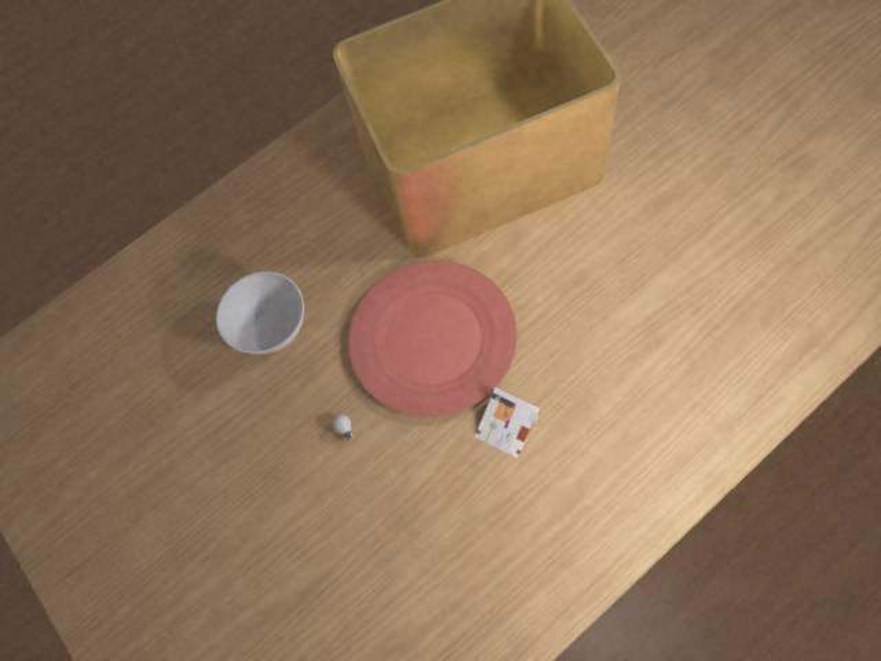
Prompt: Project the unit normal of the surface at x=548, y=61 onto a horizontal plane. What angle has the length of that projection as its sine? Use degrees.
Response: Around 90 degrees.

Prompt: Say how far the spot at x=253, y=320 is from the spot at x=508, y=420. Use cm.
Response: Around 43 centimeters.

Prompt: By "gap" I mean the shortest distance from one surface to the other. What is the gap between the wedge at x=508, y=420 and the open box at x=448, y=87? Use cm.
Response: Around 26 centimeters.

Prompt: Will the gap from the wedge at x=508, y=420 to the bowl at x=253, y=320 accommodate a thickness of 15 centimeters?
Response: Yes.

